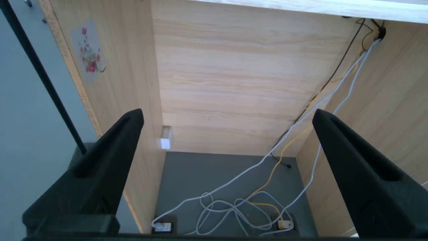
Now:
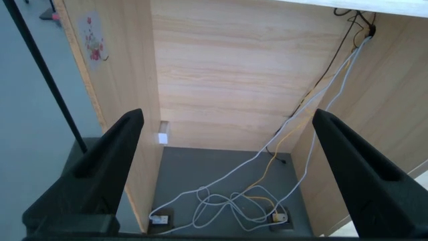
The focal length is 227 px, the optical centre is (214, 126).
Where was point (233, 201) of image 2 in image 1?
[237, 207]
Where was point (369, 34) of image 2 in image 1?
[378, 37]
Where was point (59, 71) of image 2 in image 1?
[61, 75]
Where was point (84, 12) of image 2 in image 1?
[79, 23]
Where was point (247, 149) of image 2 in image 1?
[252, 154]
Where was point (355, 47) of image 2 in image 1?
[364, 50]
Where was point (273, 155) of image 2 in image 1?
[278, 160]
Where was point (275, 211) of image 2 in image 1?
[281, 218]
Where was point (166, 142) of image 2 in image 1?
[168, 147]
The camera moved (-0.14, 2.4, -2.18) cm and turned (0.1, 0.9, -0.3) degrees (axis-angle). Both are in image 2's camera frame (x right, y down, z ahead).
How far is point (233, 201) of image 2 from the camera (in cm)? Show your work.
In image 1: (237, 207)
Lens distortion: small
Corrected for the turn = (237, 207) rotated by (-0.1, -0.9, 0.3) degrees = (233, 207)
Shift in y = 207 - 201 = 6 px, too small to triangulate
Depth by eye ~ 108.5 cm
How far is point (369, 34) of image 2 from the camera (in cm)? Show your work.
In image 1: (378, 37)
Lens distortion: small
Corrected for the turn = (378, 37) rotated by (-0.1, -0.9, 0.3) degrees = (373, 39)
Shift in y = 39 - 34 = 5 px, too small to triangulate
Depth by eye ~ 77.7 cm
